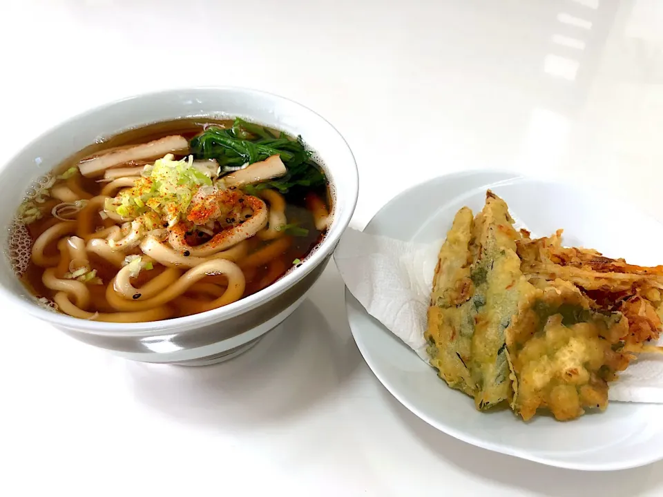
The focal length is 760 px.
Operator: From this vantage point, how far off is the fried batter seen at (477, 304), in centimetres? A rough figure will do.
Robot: 41 cm.
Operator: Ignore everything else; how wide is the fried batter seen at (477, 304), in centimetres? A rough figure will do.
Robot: Somewhere near 5 cm.
